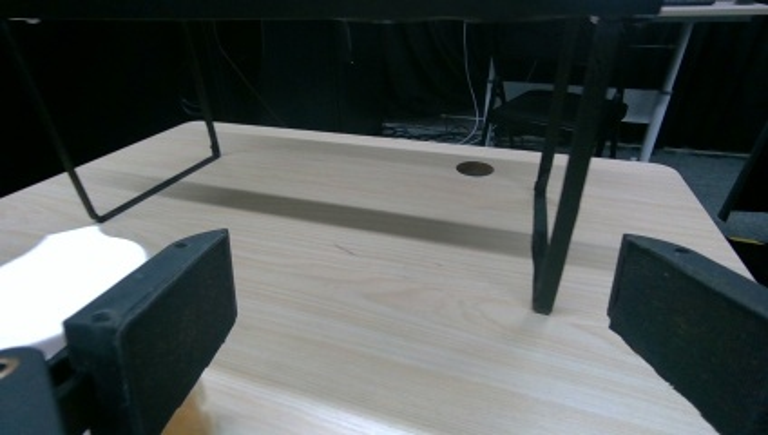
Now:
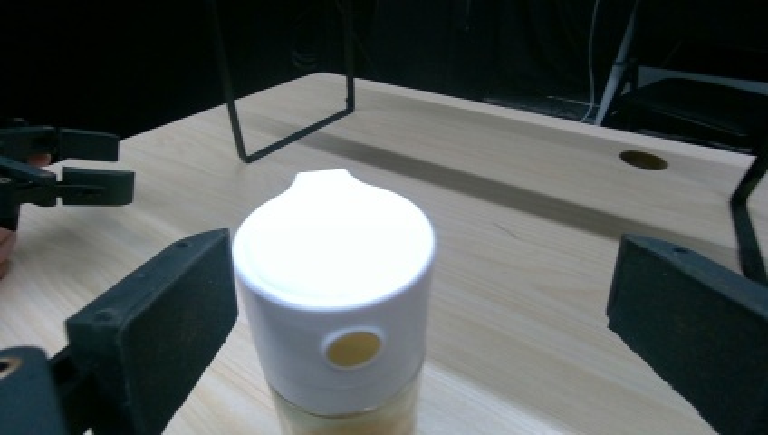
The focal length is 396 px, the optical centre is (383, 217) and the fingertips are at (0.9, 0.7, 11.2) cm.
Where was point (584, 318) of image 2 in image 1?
[399, 315]
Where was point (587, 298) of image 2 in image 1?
[405, 298]
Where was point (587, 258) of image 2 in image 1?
[411, 262]
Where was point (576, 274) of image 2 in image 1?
[399, 278]
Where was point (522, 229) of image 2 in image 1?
[359, 246]
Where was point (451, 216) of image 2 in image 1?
[296, 244]
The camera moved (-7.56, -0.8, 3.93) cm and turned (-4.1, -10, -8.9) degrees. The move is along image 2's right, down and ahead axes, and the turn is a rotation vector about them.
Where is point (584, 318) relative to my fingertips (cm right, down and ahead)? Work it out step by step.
In image 1: (399, 315)
Lens distortion: small
Corrected for the turn = (399, 315) rotated by (4.1, 10, 8.9) degrees = (455, 294)
Disparity in x = 455 - 584 = -129 px
Pixels from centre = 455 - 383 = 72 px
Depth = (focal length * move right - pixels from centre * move ahead) / disparity = (396 * (-7.56) - 72 * 3.93) / (-129) = (-2993.76 - 282.96) / (-129) = -3276.72 / (-129) = 25.4 cm
Right of the camera = (x - centre x) * depth / focal length = (584 - 383) * 25.4 / 396 = 12.9 cm
Down from the camera = (y - centre y) * depth / focal length = (318 - 217) * 25.4 / 396 = 6.5 cm
From the fingertips = (right, down, depth) - fingertips = (12.9, 6.5, 25.4) - (0.9, 0.7, 11.2) = (12.0, 5.8, 14.2) cm
Between the fingers? no
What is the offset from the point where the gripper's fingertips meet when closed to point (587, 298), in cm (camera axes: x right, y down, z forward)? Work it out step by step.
In image 1: (405, 298)
Lens distortion: small
Corrected for the turn = (405, 298) rotated by (4.1, 10, 8.9) degrees = (464, 278)
Disparity in x = 464 - 587 = -123 px
Pixels from centre = 464 - 383 = 81 px
Depth = (focal length * move right - pixels from centre * move ahead) / disparity = (396 * (-7.56) - 81 * 3.93) / (-123) = (-2993.76 - 318.33) / (-123) = -3312.09 / (-123) = 26.9 cm
Right of the camera = (x - centre x) * depth / focal length = (587 - 383) * 26.9 / 396 = 13.9 cm
Down from the camera = (y - centre y) * depth / focal length = (298 - 217) * 26.9 / 396 = 5.5 cm
From the fingertips = (right, down, depth) - fingertips = (13.9, 5.5, 26.9) - (0.9, 0.7, 11.2) = (13.0, 4.8, 15.7) cm
Between the fingers? no
